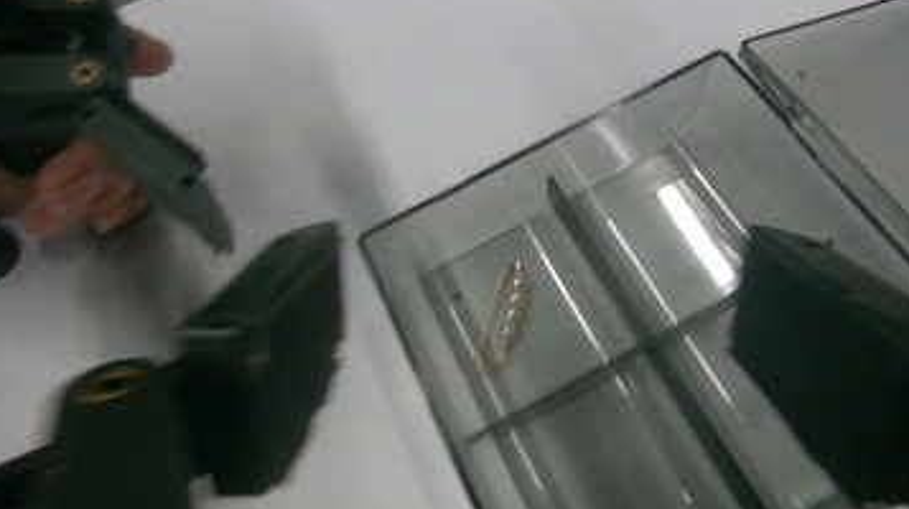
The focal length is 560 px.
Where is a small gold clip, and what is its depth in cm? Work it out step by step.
Position in the image: (505, 316)
Opposite edges: (489, 370), (521, 266)
Apparent size = √((521 - 489)² + (370 - 266)²) = 109 px
Actual size ≈ 3.7 cm
Distance from the camera = focal length × actual size / apparent size = 560 × 3.7 / 109 = 19.0 cm
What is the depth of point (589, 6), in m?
0.233
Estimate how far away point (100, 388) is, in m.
0.060
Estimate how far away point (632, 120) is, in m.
0.172
